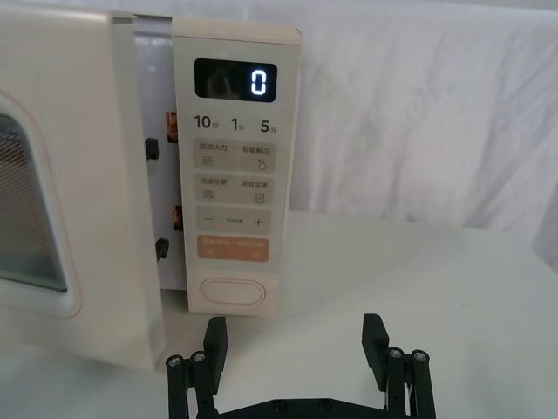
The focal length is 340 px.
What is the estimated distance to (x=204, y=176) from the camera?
11.08 inches

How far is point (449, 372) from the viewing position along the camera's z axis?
32.7 cm

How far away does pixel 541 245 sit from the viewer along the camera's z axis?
0.644 metres

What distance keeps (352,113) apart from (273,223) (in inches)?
13.15

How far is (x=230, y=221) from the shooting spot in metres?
0.301

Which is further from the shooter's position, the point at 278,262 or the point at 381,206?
the point at 381,206

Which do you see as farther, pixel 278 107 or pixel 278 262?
pixel 278 262

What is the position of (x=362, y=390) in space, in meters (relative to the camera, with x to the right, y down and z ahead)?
(0.075, 0.159, 0.303)

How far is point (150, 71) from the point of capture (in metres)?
0.245

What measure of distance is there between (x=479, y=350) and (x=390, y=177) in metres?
0.325

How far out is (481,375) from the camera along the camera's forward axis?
12.82 inches

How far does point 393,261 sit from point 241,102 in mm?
327

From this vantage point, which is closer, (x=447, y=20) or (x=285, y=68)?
(x=285, y=68)

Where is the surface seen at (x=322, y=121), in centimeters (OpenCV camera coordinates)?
(7.4, -14.9, 57.1)

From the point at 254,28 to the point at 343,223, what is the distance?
37.6cm

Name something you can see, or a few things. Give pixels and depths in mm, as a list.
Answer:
- button (231, 292): 342 mm
- control panel (234, 167): 277 mm

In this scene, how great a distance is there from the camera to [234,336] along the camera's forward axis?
0.343 m

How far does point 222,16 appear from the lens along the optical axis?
0.525 m
